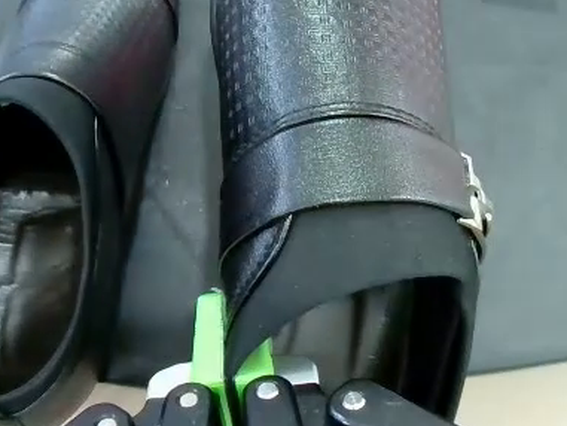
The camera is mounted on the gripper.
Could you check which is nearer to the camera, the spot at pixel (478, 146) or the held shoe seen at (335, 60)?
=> The held shoe seen at (335, 60).
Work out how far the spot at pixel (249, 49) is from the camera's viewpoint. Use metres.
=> Close to 0.132 m.
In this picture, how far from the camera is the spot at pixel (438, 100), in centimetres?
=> About 13.4 cm from the camera.
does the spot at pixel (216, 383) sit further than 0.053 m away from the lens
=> Yes
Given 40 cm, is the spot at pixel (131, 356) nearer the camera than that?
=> Yes
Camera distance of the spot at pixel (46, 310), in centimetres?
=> Around 20.0 cm.
